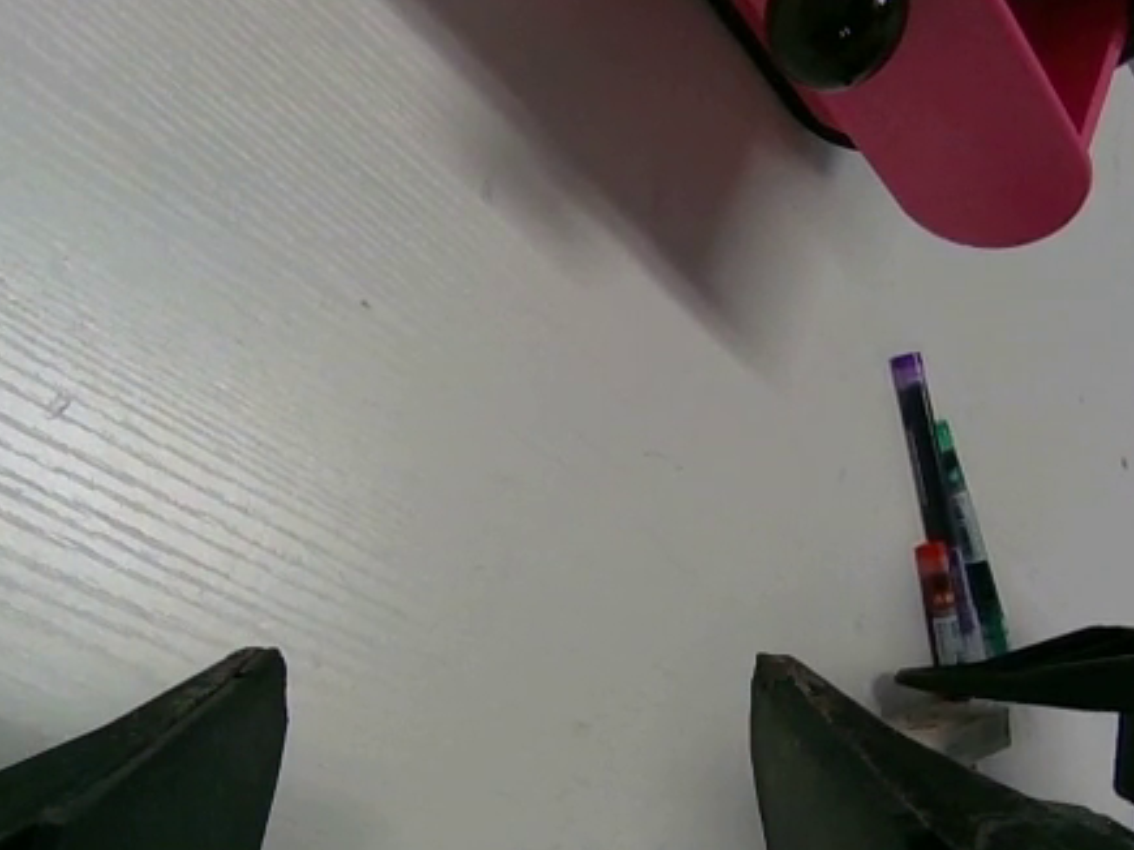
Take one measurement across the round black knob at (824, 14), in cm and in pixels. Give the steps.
Real span ~ 2.9 cm
Endpoints: (767, 14), (903, 14)
Apparent span = 903 - 767 = 136 px
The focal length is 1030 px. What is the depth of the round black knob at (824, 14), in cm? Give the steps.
Depth = focal length * real span / apparent span = 1030 * 2.9 / 136 = 22.0 cm
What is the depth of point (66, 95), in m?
0.203
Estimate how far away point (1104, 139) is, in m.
0.539
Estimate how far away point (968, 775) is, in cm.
9.7
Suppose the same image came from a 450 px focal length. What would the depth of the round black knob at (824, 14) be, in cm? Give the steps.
Depth = focal length * real span / apparent span = 450 * 2.9 / 136 = 9.6 cm
